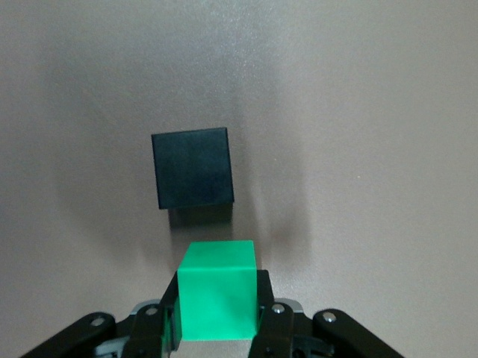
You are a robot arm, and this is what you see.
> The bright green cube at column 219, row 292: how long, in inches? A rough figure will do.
Looks like 2 in.
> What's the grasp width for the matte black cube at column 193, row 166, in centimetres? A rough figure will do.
About 3 cm.
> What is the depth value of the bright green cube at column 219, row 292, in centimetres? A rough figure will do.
It's 12 cm away.
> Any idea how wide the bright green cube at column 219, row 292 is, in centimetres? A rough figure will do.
Probably around 3 cm.
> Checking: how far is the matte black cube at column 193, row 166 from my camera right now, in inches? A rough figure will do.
Roughly 5 in from the viewpoint.
